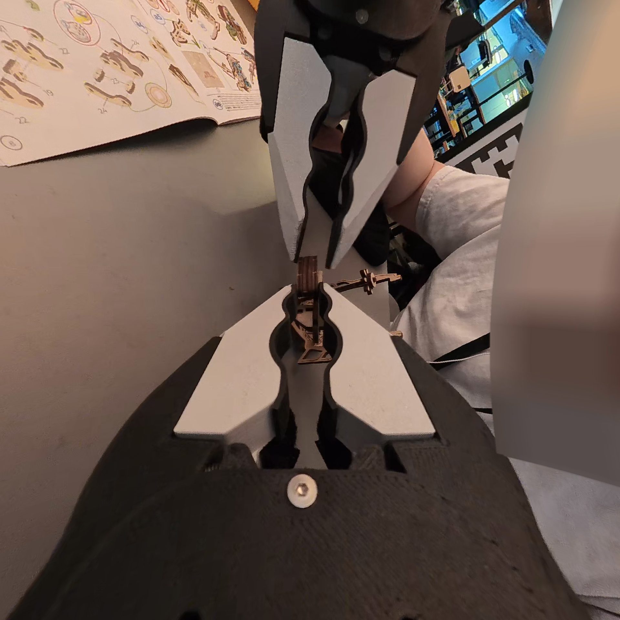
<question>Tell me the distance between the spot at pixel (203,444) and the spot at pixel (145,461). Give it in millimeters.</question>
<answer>Roughly 13 mm.</answer>
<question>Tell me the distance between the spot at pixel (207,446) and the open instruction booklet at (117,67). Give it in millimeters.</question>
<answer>Roughly 217 mm.</answer>
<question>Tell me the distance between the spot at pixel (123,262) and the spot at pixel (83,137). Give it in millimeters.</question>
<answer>Roughly 68 mm.</answer>
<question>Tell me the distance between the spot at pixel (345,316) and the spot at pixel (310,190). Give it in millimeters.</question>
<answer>Roughly 244 mm.</answer>
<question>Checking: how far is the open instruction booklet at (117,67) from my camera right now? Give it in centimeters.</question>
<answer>Roughly 15.3 cm.</answer>
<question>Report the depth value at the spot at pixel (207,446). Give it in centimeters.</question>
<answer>Roughly 6.2 cm.</answer>
